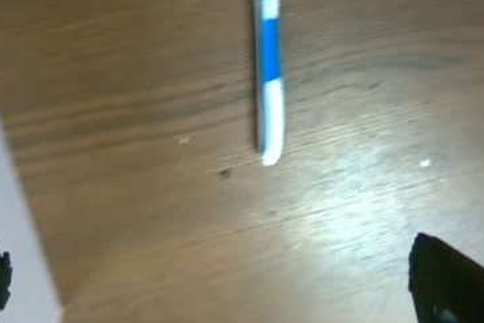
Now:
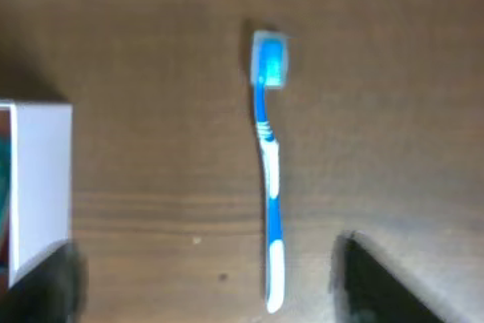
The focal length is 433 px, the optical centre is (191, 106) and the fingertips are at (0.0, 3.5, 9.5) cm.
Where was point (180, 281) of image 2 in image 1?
[172, 190]
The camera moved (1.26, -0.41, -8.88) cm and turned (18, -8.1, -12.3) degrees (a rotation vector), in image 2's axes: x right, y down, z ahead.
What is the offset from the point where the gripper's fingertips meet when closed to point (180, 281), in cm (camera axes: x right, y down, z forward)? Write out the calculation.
In image 1: (172, 190)
Lens distortion: small
Corrected for the turn = (172, 190) rotated by (-18, 8.1, 12.3) degrees = (199, 345)
Shift in y = 345 - 281 = 64 px
Pixels from centre = 345 - 106 = 239 px
Depth = (focal length · move down - pixels from centre · move ahead) / shift = (433 · (-0.41) - 239 · (-8.88)) / 64 = (-177.53 - (-2122.32)) / 64 = 1944.79 / 64 = 30.4 cm
Right of the camera = (x - centre x) · depth / focal length = (180 - 191) · 30.4 / 433 = -0.8 cm
Down from the camera = (y - centre y) · depth / focal length = (281 - 106) · 30.4 / 433 = 12.3 cm
Offset = (right, down, depth) - fingertips = (-0.8, 12.3, 30.4) - (0.0, 3.5, 9.5) = (-0.8, 8.8, 20.9) cm
Between the fingers? no
